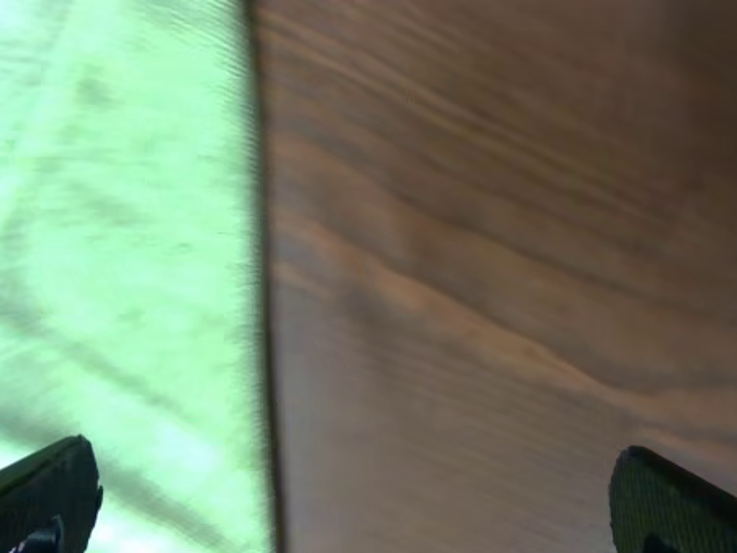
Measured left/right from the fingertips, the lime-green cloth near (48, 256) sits 12 centimetres to the left.
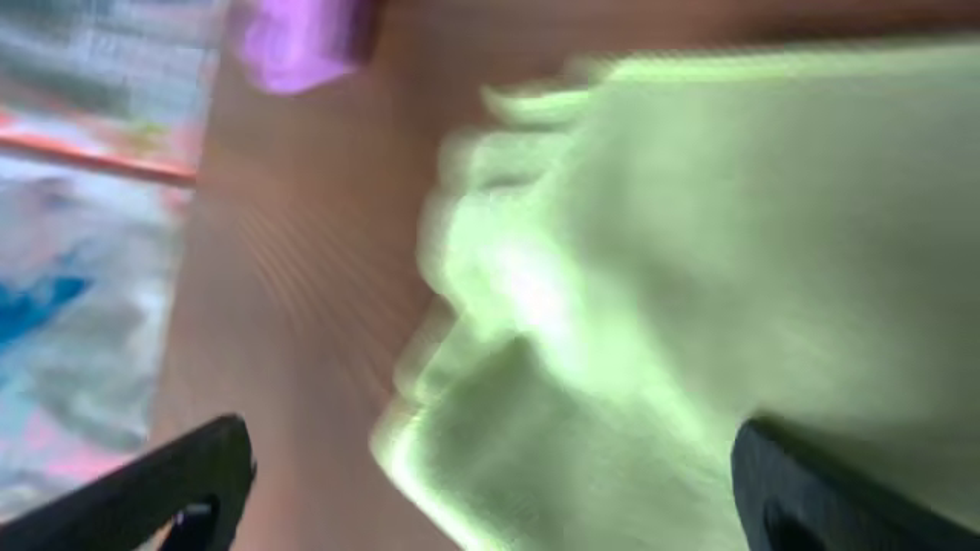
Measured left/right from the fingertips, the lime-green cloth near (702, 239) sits 5 centimetres to the right.
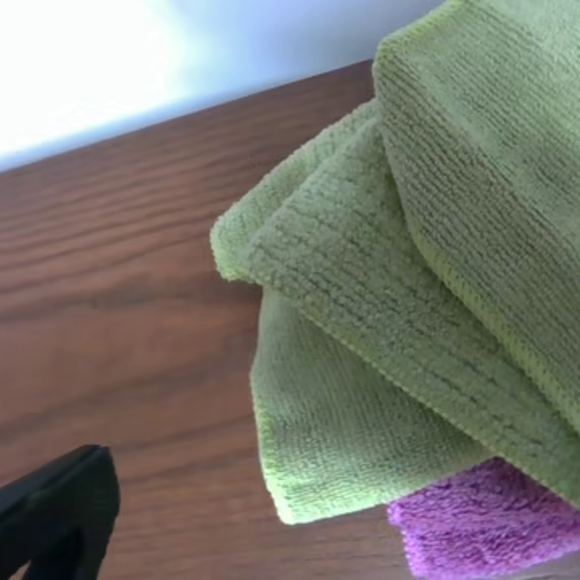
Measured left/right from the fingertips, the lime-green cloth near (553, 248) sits 5 centimetres to the right.
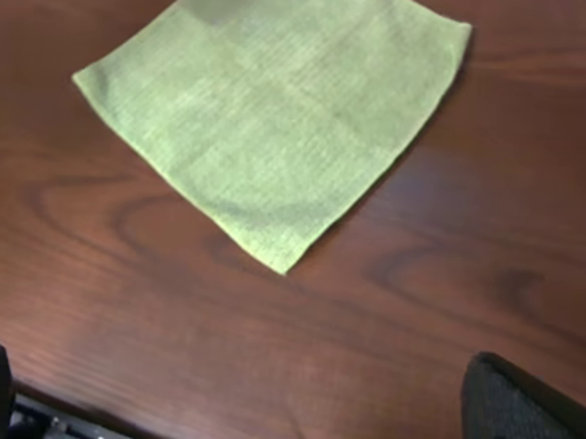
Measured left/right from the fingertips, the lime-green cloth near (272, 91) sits 3 centimetres to the right.
